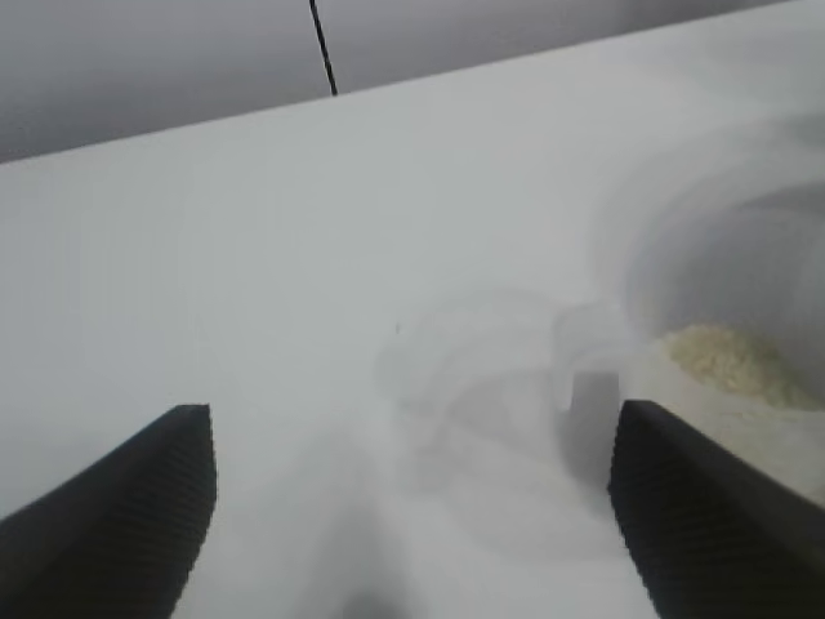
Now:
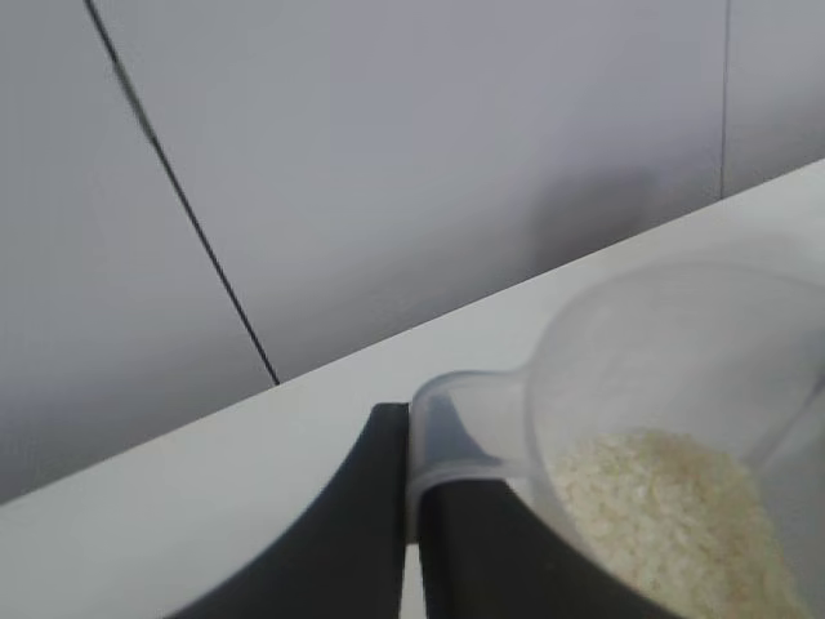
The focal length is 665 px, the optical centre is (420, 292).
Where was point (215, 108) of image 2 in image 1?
out of view
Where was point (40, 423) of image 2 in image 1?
[96, 78]
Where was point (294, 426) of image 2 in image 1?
[343, 101]
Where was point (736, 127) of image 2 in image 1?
out of view
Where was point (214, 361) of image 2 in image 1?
[268, 48]
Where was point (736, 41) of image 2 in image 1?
out of view
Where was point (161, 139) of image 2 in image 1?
out of view
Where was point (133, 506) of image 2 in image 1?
[184, 147]
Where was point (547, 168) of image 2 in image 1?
out of view
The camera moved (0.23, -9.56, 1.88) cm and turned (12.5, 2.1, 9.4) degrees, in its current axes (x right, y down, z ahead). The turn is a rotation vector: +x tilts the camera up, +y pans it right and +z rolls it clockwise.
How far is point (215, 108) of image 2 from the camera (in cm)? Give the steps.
Match in image 1: out of view, so can't triangulate
Depth: about 38.9 cm
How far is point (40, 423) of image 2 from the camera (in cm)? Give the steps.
Match in image 1: (96, 78)
Lens distortion: small
With the camera's turn undone = (96, 78) rotated by (-12.5, -2.1, -9.4) degrees = (59, 283)
Shift in y = 283 - 423 = -140 px
Pixels from centre = 283 - 292 = -9 px
Depth = (focal length * move down - pixels from centre * move ahead) / shift = (665 * (-9.56) - (-9) * 1.88) / (-140) = (-6357.4 - (-16.92)) / (-140) = -6340.48 / (-140) = 45.3 cm
